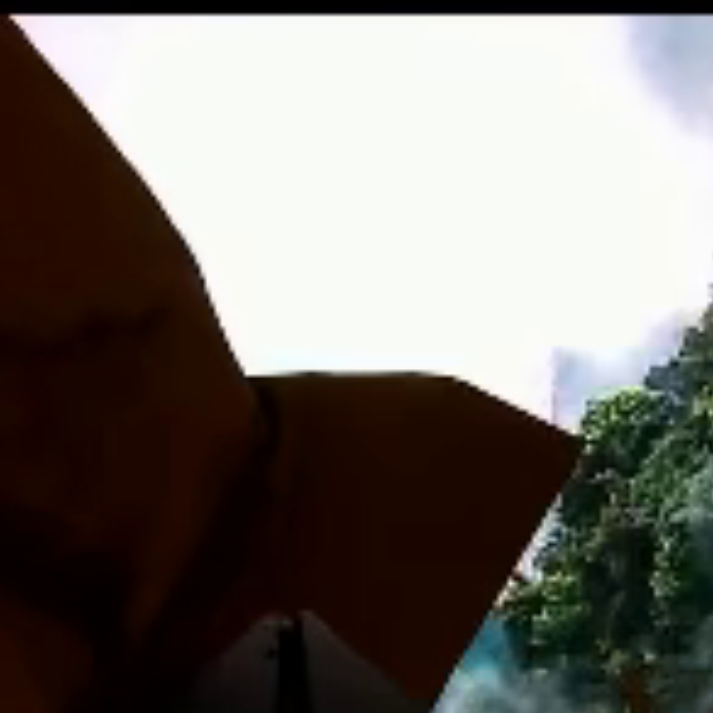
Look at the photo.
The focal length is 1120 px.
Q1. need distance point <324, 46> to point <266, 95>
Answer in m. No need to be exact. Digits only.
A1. 0.03

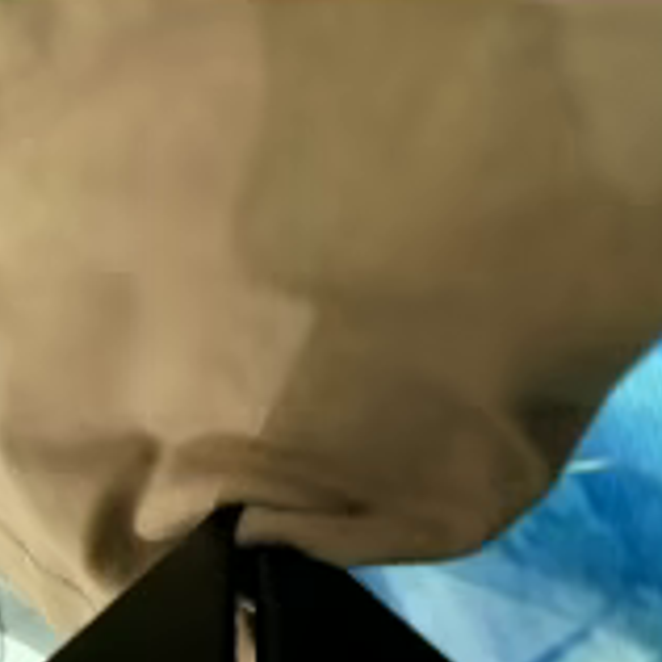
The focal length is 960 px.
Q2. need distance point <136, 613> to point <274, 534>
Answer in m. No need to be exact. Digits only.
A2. 0.03

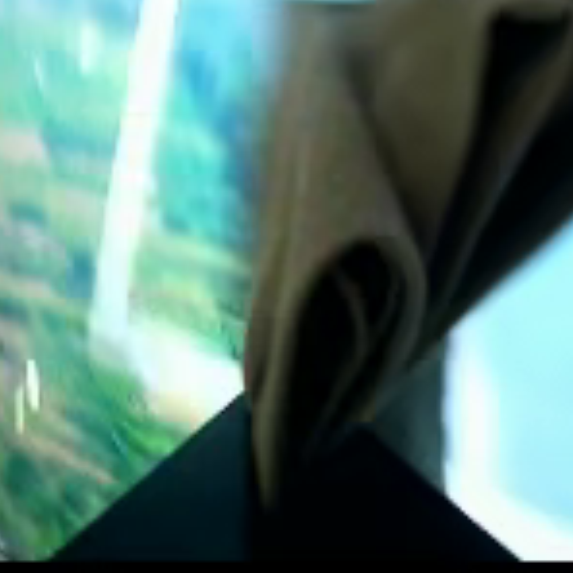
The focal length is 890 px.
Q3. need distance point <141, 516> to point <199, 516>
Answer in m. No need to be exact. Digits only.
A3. 0.01

